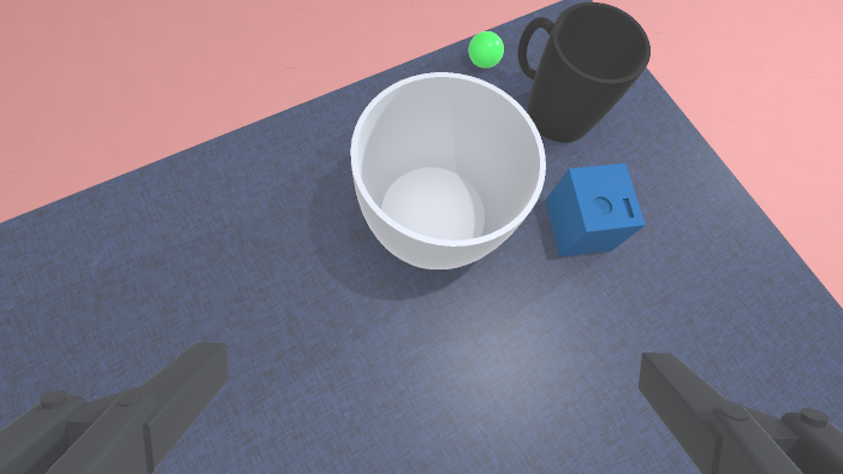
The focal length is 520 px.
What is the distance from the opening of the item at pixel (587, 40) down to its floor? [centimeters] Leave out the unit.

11.4

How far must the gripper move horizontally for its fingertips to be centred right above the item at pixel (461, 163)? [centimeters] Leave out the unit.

19.1

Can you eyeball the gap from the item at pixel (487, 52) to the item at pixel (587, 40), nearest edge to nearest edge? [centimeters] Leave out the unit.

2.2

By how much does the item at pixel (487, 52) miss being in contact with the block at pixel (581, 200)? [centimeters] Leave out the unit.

16.6

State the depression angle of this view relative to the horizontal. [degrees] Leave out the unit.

69

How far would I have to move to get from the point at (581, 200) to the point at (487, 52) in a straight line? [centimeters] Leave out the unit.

20.9

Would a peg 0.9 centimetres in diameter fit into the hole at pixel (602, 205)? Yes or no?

Yes

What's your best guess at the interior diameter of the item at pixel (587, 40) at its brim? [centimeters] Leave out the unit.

8.6

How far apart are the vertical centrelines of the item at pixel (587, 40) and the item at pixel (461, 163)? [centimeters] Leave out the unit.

19.7

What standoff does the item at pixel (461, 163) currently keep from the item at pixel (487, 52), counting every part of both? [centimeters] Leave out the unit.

12.0

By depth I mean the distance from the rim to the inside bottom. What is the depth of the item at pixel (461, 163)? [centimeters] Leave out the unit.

12.5

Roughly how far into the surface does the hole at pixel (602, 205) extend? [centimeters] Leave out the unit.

0.4

